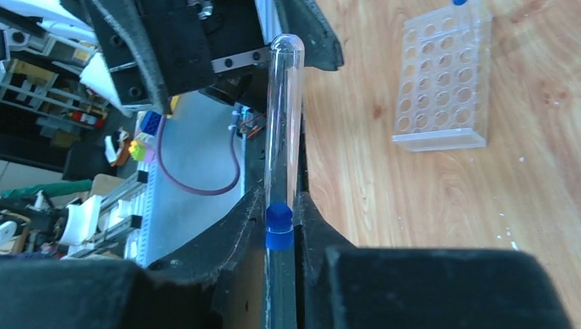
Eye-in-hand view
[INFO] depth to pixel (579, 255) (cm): 25
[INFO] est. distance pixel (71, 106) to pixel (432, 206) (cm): 526
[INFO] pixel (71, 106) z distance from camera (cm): 462
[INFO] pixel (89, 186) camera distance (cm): 310
